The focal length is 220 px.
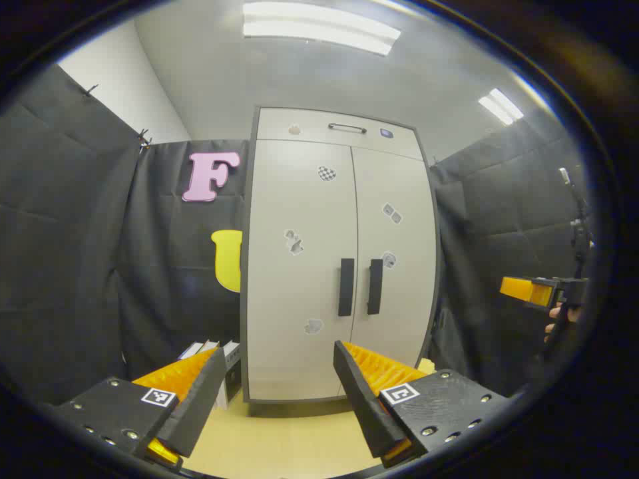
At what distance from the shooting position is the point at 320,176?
1.740 ft

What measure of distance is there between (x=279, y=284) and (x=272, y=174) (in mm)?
308

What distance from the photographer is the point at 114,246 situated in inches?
24.98

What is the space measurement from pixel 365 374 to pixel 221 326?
92.7cm

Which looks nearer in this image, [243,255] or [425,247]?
[243,255]

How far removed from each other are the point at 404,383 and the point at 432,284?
57.7 centimetres

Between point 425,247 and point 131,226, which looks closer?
point 425,247

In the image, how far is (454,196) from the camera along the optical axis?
975 millimetres

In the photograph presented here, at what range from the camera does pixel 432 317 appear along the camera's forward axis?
1.795ft

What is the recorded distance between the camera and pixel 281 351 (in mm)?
457

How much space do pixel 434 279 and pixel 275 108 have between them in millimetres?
753

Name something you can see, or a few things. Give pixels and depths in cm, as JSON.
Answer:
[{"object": "handle", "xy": [347, 128], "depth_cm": 57.1}, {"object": "pale grey double-door shoe cabinet", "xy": [337, 253], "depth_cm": 51.5}]

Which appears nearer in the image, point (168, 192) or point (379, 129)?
point (379, 129)

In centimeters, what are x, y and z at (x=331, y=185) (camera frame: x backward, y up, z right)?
(-53.4, 15.8, 3.4)

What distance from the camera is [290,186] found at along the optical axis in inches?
20.12

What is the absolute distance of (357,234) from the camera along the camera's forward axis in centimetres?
53.2

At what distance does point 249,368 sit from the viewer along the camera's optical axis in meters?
0.43

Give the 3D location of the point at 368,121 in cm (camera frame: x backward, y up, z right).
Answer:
(-59.4, 43.8, 18.4)
